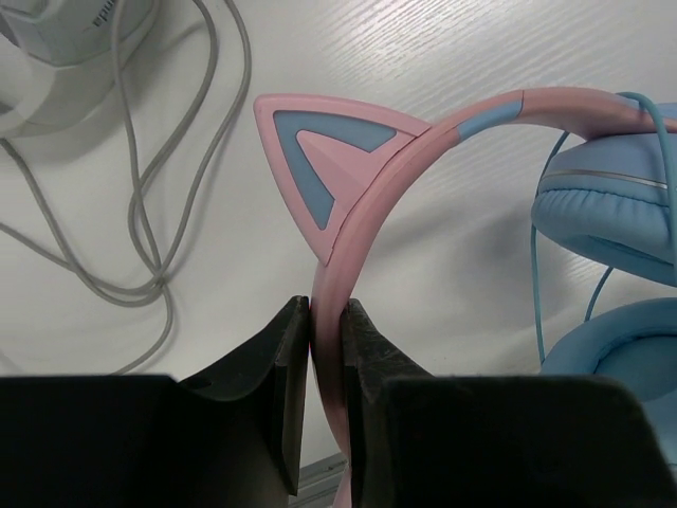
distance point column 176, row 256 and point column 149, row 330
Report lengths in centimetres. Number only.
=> 6.2
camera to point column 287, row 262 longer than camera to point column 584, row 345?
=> Yes
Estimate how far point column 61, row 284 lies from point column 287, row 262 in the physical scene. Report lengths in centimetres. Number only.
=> 17.4
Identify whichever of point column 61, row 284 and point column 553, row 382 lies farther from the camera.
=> point column 61, row 284
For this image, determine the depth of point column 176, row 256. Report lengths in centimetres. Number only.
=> 29.2
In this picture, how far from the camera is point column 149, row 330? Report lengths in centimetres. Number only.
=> 30.6
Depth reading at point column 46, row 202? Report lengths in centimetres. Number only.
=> 29.4
